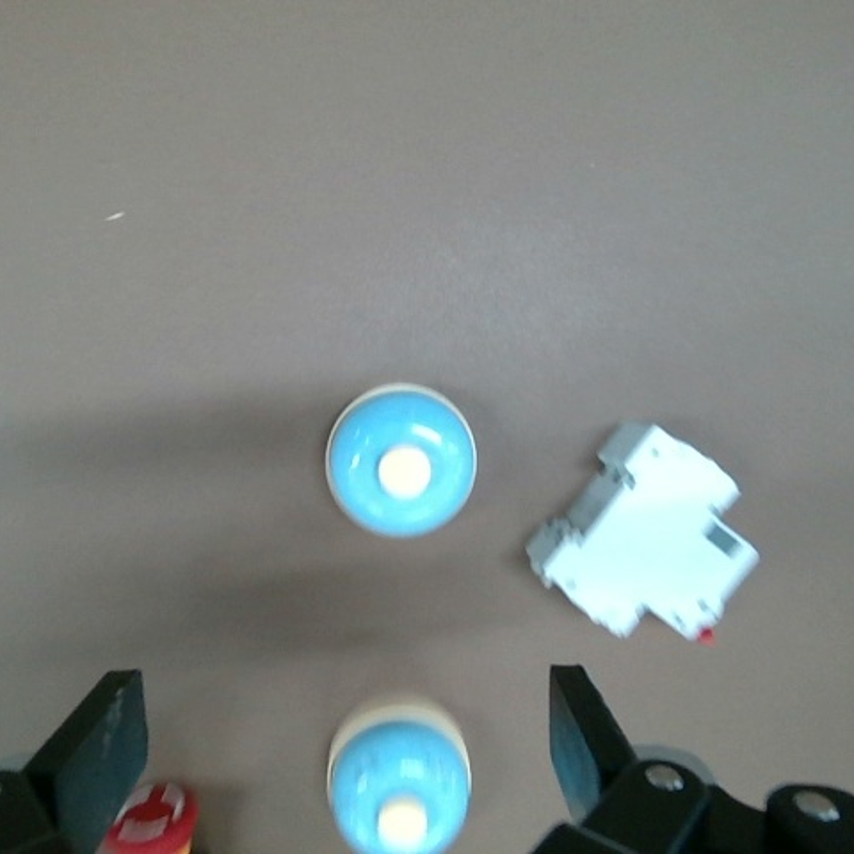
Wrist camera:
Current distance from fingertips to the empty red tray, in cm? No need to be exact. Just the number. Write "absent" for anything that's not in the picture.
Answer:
absent
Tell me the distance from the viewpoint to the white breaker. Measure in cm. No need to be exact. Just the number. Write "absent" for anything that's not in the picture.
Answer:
27
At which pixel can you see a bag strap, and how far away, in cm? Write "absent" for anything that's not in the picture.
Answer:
absent
